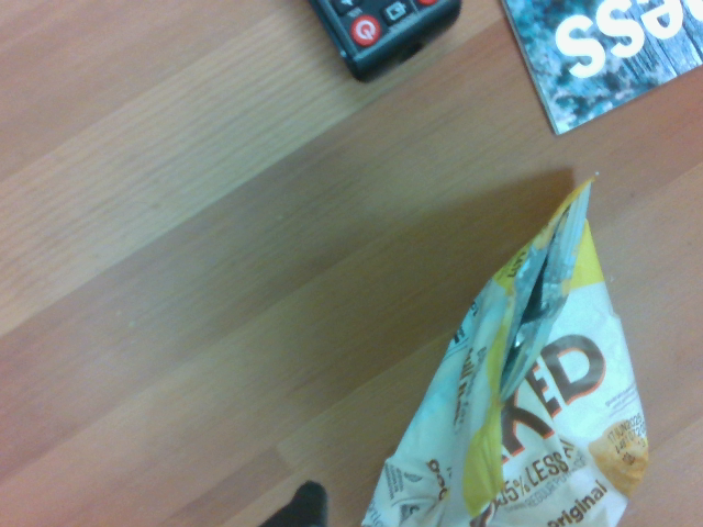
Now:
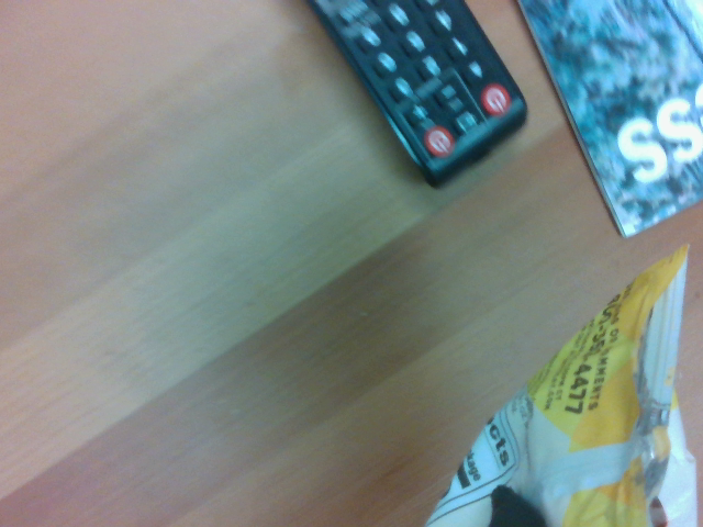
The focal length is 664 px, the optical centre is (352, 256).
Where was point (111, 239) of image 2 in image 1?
[1, 136]
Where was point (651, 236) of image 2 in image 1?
[585, 133]
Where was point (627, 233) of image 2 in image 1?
[561, 130]
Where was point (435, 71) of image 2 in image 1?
out of view
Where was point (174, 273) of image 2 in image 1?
[72, 173]
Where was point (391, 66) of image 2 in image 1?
out of view
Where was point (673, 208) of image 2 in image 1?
[610, 104]
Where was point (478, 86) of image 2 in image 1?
out of view
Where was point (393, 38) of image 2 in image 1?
out of view
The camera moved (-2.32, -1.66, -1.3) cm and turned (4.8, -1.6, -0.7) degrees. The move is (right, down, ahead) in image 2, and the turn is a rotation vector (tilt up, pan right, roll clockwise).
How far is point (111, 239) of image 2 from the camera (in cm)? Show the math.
Match in image 1: (1, 136)
Lens distortion: small
Corrected for the turn = (1, 136) rotated by (-4.8, 1.6, 0.7) degrees = (29, 190)
Parallax in x = 29 - 111 = -82 px
Pixels from centre = 29 - 352 = -323 px
Depth = (focal length * move right - pixels from centre * move ahead) / parallax = (664 * (-2.32) - (-323) * (-1.3)) / (-82) = (-1540.48 - 419.9) / (-82) = -1960.38 / (-82) = 23.9 cm
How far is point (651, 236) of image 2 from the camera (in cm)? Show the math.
Match in image 1: (585, 133)
Lens distortion: small
Corrected for the turn = (585, 133) rotated by (-4.8, 1.6, 0.7) degrees = (604, 192)
Parallax in x = 604 - 651 = -47 px
Pixels from centre = 604 - 352 = 252 px
Depth = (focal length * move right - pixels from centre * move ahead) / parallax = (664 * (-2.32) - 252 * (-1.3)) / (-47) = (-1540.48 - (-327.6)) / (-47) = -1212.88 / (-47) = 25.8 cm
